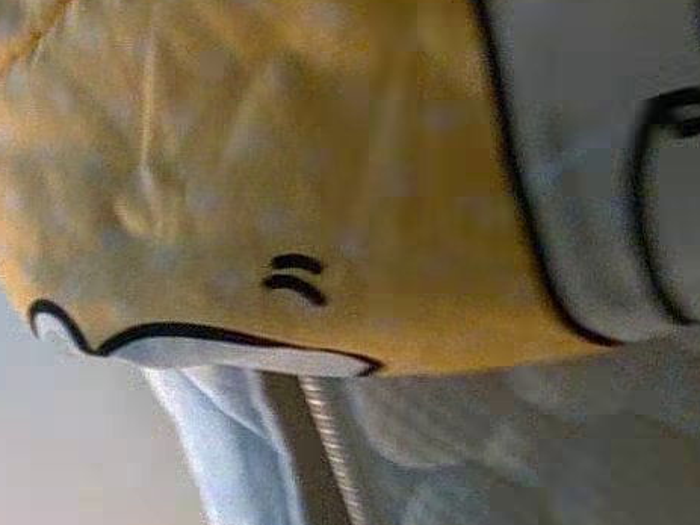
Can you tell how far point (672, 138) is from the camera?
Approximately 0.086 metres.
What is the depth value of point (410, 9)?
The camera is 0.095 metres from point (410, 9).
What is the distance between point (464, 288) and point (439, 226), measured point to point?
0.011 metres
